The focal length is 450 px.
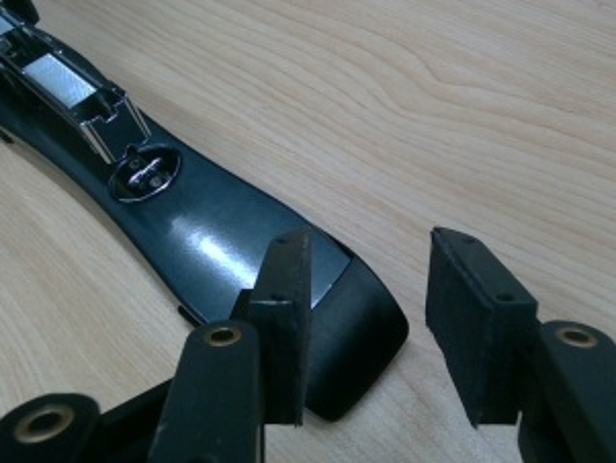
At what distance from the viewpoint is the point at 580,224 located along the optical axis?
15.5 centimetres

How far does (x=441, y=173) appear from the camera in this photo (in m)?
0.174

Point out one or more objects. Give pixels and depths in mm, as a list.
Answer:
- metal staple channel (62, 87): 161 mm

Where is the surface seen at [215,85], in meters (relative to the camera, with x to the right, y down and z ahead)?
(-0.044, -0.071, 0.218)

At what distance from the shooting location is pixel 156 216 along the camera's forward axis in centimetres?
16.0

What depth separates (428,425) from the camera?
12.6 cm

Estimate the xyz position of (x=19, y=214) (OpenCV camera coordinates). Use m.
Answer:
(-0.118, -0.007, 0.188)

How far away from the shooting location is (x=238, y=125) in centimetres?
20.1

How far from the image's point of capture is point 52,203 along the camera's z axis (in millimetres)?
189

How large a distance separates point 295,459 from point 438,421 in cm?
4.3

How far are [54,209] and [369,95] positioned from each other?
14.3 cm

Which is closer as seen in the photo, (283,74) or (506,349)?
(506,349)

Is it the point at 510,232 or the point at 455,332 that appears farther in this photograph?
the point at 510,232

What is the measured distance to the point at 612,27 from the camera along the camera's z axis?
0.688ft

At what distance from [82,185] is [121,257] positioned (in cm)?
3.1

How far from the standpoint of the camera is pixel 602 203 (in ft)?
0.520

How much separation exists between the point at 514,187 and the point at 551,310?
0.050 meters

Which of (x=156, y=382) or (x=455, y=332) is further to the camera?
(x=156, y=382)
